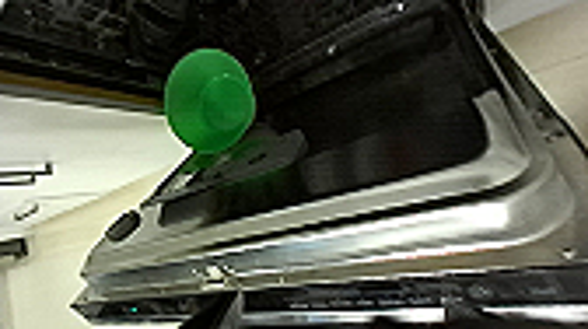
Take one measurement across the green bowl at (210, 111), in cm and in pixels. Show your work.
Real span ≈ 15.0 cm
Edge pixels: (210, 50), (210, 152)
Span in the image = 152 - 50 = 102 px
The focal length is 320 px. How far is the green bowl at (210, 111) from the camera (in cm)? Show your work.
Distance from the camera = focal length · real span / span in the image = 320 · 15.0 / 102 = 47.1 cm
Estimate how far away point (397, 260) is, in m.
0.21
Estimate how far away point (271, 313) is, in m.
0.26
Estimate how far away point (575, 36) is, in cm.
62.4
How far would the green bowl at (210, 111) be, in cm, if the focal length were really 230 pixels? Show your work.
Distance from the camera = focal length · real span / span in the image = 230 · 15.0 / 102 = 33.8 cm
